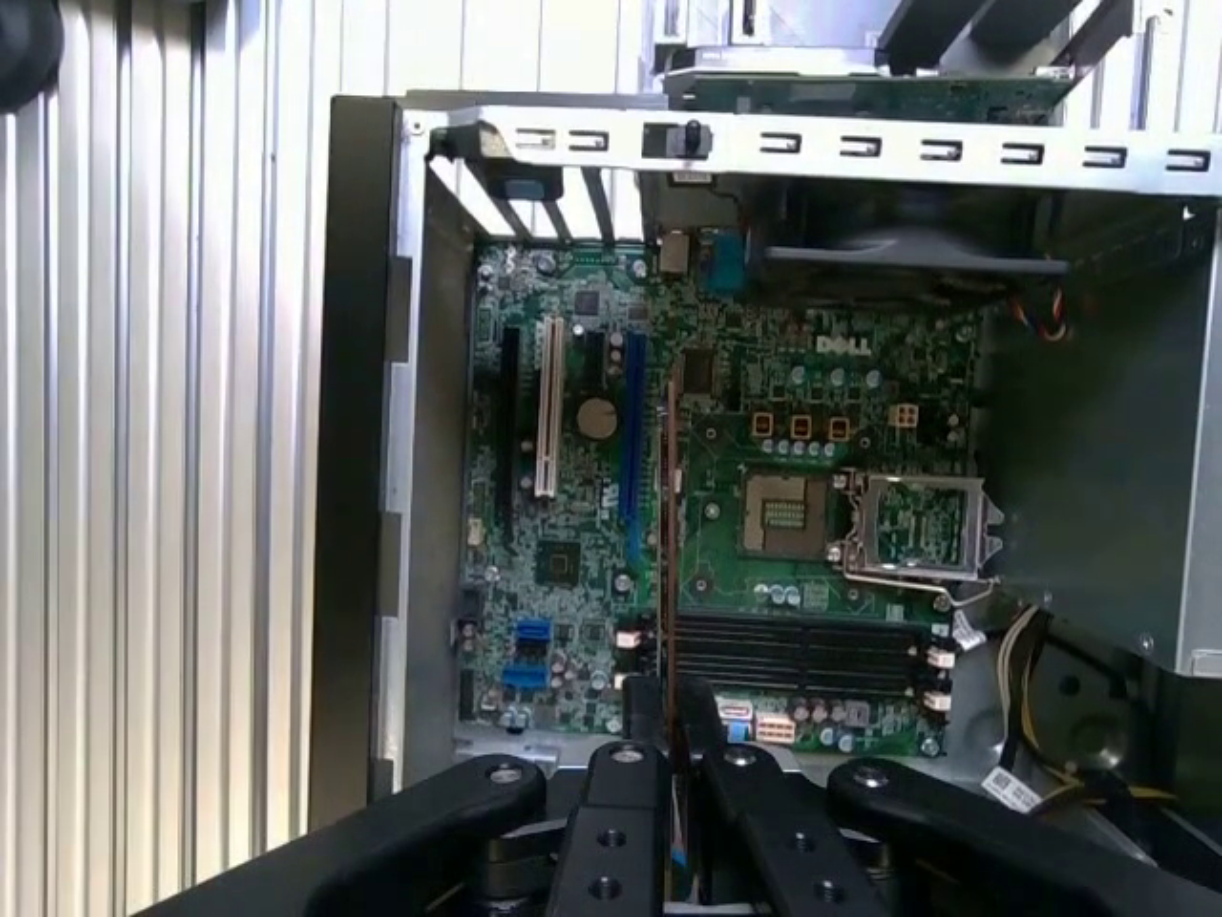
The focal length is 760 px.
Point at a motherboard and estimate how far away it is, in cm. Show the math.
Position in the image: (833, 497)
Edges: (469, 476), (989, 504)
Size in the image = √((989 - 469)² + (504 - 476)²) = 521 px
Physical size ≈ 24.6 cm
Depth = focal length · physical size / size in the image = 760 · 24.6 / 521 = 35.9 cm
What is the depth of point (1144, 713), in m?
0.373
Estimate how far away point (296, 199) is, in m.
0.388
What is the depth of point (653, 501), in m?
0.373
